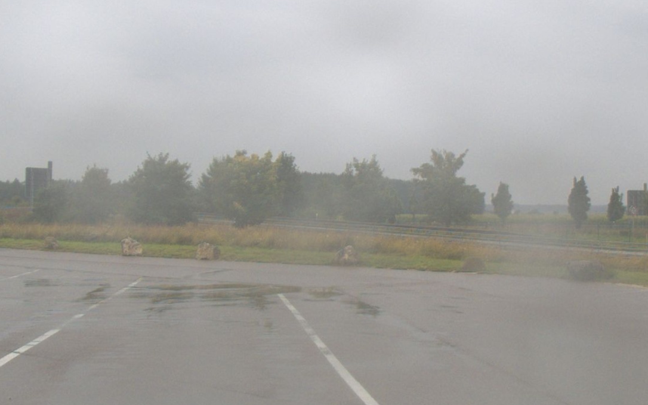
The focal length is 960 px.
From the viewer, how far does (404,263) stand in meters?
30.8

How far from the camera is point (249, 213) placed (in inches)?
2826

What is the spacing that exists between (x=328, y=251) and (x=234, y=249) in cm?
428

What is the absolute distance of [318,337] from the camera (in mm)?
12956

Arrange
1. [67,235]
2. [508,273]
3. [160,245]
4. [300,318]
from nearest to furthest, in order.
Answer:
[300,318]
[508,273]
[160,245]
[67,235]

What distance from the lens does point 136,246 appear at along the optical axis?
38.5 m

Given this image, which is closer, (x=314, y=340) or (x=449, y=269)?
(x=314, y=340)

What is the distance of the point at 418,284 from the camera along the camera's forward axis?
23.6 meters

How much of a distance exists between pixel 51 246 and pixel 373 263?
56.9 feet

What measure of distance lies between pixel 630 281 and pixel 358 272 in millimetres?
8143

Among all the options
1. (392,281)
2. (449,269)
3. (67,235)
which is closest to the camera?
(392,281)

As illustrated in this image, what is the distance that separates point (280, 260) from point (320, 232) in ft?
26.4

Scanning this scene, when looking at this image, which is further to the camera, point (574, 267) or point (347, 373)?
point (574, 267)

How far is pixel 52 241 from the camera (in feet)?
139

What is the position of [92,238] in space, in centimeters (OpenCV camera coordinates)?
(-1078, 162, 4485)

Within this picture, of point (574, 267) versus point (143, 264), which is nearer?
point (574, 267)

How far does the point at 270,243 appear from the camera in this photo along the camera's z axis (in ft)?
125

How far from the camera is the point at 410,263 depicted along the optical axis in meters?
30.7

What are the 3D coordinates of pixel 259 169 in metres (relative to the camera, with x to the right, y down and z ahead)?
(-4.77, -2.38, 71.64)

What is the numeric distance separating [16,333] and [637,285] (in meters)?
14.4

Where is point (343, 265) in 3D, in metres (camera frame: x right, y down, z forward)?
(0.64, 1.98, 31.75)

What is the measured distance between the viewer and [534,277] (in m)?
25.3

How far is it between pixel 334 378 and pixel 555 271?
60.2ft
